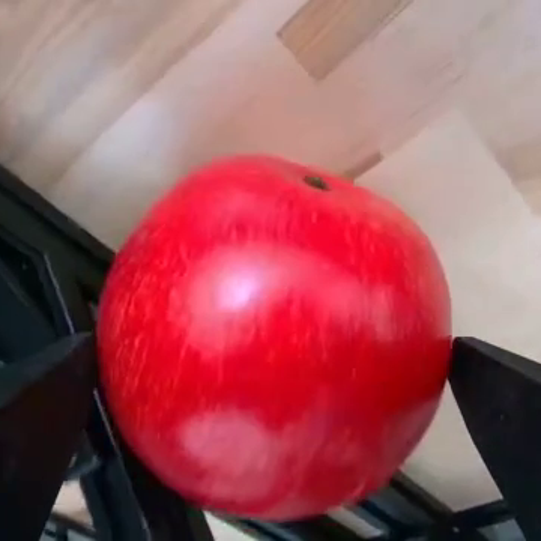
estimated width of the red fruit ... 77 millimetres
